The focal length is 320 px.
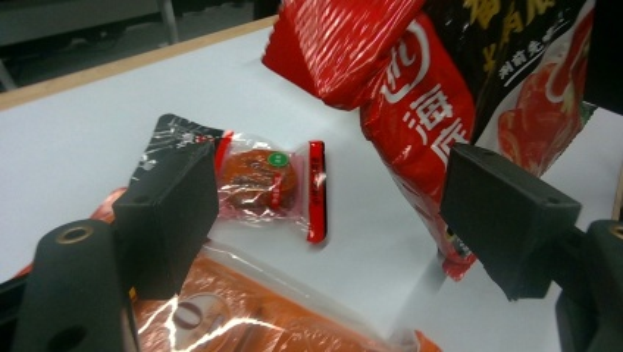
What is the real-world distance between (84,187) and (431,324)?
281mm

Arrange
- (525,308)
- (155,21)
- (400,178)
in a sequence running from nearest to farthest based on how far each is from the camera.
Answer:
(400,178) → (525,308) → (155,21)

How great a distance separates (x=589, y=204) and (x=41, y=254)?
38.9 centimetres

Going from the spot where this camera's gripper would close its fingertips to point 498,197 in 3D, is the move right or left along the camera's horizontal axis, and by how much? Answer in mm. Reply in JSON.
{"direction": "right", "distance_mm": 42}

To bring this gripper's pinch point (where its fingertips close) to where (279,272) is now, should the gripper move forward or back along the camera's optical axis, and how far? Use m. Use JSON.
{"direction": "forward", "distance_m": 0.112}

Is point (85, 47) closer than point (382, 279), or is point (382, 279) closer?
point (382, 279)

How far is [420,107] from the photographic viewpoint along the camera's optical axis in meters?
0.11

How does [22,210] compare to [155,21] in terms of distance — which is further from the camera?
[155,21]

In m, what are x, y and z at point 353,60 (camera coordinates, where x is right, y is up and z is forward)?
(0.012, 0.033, 0.091)

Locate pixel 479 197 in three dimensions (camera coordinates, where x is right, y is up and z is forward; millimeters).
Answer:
(45, -6, 85)

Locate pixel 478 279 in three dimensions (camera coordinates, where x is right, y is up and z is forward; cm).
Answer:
(12.1, -7.5, 23.0)

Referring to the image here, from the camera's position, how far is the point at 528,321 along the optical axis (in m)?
0.21

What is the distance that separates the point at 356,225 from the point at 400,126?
0.16m

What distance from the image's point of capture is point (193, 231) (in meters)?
0.09

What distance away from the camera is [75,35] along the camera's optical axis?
1763 millimetres

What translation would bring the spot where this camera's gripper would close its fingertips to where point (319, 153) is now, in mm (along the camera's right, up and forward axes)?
(3, 17, 185)

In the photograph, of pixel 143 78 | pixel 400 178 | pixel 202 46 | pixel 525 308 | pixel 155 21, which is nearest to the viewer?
pixel 400 178

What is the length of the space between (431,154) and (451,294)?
0.15 meters

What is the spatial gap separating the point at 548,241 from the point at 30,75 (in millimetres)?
2111

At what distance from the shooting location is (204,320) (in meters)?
0.17

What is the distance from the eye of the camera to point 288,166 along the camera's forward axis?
0.874 feet

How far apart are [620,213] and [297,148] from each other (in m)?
0.30

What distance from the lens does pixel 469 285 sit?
0.23 m

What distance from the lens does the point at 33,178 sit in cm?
25.9

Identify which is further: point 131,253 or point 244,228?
point 244,228

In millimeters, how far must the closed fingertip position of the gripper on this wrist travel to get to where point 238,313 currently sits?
120

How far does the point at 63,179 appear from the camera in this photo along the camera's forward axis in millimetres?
261
